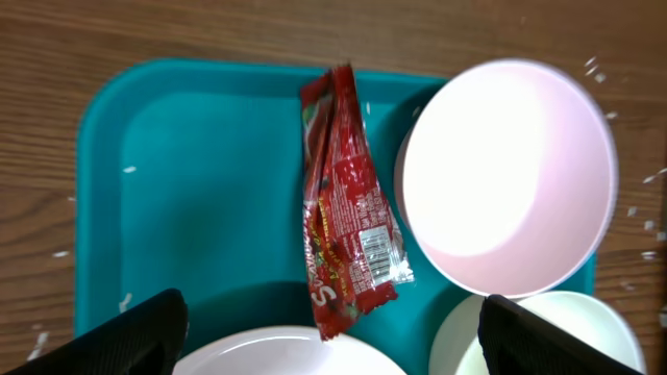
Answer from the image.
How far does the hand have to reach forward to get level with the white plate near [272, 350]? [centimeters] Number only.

6

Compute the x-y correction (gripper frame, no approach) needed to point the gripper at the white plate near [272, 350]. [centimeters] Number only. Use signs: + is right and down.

[-3, 9]

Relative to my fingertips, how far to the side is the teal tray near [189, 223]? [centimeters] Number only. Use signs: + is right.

-8

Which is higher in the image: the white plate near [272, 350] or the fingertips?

the fingertips

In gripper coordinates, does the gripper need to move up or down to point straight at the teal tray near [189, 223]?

down

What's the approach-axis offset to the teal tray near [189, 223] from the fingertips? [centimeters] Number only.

9

